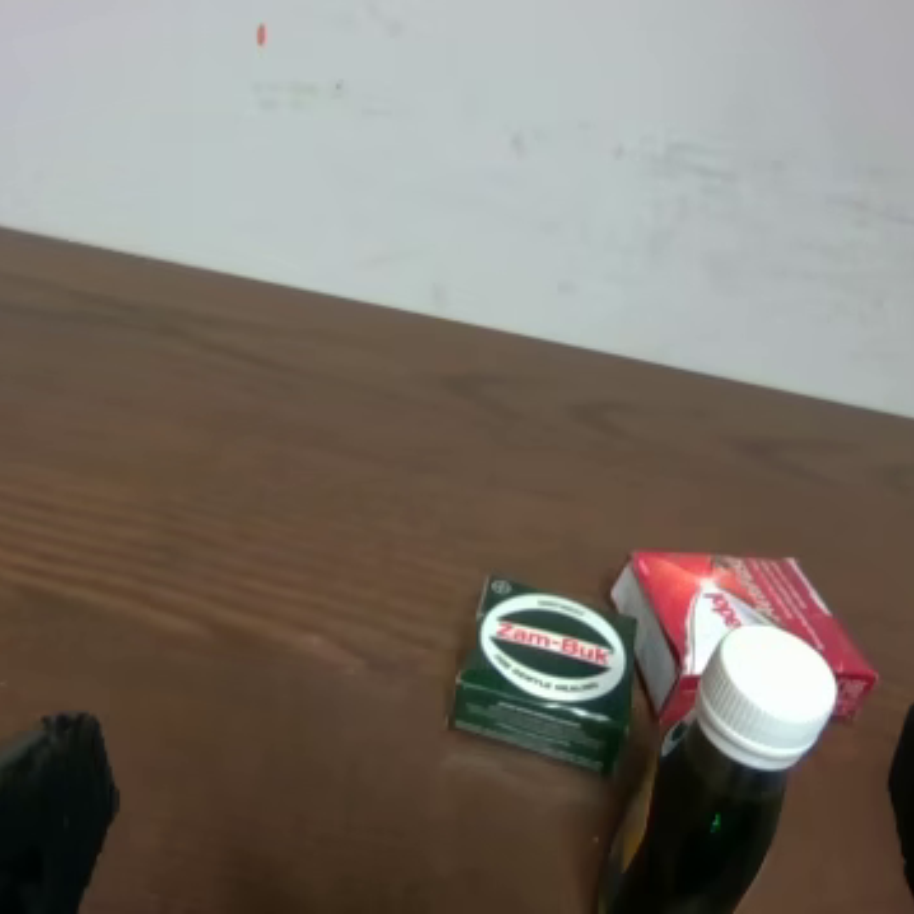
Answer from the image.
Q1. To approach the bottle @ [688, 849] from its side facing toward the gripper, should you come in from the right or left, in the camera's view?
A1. left

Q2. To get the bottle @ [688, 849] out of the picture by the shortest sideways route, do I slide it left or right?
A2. right

